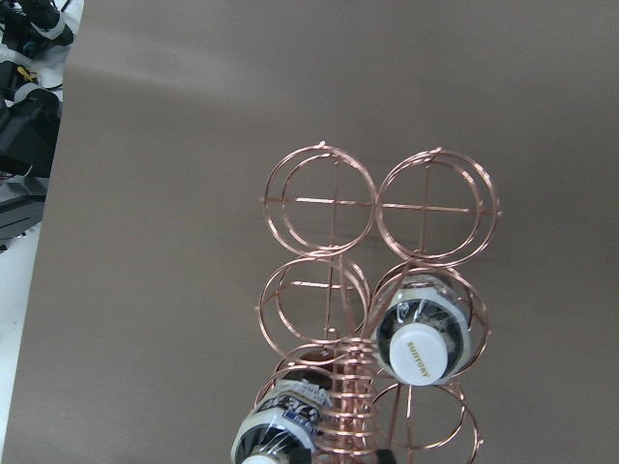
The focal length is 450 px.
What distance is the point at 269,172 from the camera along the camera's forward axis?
1.770ft

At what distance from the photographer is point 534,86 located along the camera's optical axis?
50.5 cm

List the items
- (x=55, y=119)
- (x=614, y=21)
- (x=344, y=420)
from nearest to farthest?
(x=344, y=420) < (x=614, y=21) < (x=55, y=119)

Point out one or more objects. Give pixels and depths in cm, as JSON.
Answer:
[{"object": "basket", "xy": [377, 251], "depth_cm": 52.9}]

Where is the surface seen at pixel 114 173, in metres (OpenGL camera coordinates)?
(-0.242, 0.076, -0.558)

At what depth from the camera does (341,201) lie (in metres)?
0.53

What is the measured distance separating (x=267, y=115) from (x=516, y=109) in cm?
28.6

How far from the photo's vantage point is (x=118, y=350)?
565 mm

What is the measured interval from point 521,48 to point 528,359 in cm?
35.3

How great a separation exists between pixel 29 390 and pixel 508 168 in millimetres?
653

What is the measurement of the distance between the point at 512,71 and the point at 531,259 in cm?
21.5

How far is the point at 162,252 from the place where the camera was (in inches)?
21.87

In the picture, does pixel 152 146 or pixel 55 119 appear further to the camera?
pixel 55 119

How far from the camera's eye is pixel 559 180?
1.657 feet

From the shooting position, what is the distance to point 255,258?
0.54 m

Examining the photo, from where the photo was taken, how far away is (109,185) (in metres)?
0.56

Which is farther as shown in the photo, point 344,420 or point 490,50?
point 490,50

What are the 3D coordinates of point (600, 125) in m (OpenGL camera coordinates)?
(0.323, 0.122, -0.499)
